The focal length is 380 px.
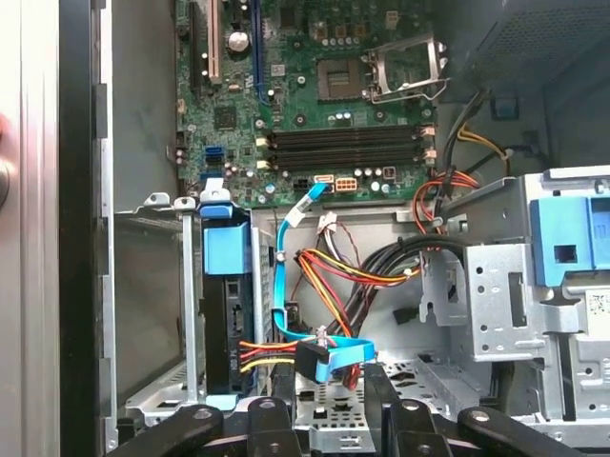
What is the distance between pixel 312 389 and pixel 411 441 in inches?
7.61

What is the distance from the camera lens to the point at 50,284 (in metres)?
0.38

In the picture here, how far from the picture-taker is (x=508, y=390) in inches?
8.20

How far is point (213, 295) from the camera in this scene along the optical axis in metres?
0.21

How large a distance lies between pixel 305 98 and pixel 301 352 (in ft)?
0.87

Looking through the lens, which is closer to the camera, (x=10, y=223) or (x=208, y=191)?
(x=208, y=191)

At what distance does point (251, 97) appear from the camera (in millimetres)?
361

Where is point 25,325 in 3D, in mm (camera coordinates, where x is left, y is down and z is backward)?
(285, 93, -379)

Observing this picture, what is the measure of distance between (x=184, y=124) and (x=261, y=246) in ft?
0.64

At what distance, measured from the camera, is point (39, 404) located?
1.224 feet

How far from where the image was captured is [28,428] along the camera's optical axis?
0.37m

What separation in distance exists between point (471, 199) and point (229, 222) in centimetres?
16.6

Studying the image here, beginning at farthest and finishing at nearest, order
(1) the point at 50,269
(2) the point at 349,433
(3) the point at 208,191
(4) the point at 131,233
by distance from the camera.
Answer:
1. (1) the point at 50,269
2. (4) the point at 131,233
3. (3) the point at 208,191
4. (2) the point at 349,433

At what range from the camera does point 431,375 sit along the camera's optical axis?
0.28 metres

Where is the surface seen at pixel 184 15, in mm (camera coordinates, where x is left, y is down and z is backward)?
(119, -215, -369)

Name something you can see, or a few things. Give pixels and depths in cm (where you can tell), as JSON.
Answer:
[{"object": "blue data cable", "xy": [279, 288]}, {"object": "disk", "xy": [225, 333], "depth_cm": 21.3}]

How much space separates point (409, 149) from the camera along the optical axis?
34.4 centimetres

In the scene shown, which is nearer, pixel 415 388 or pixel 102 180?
pixel 102 180
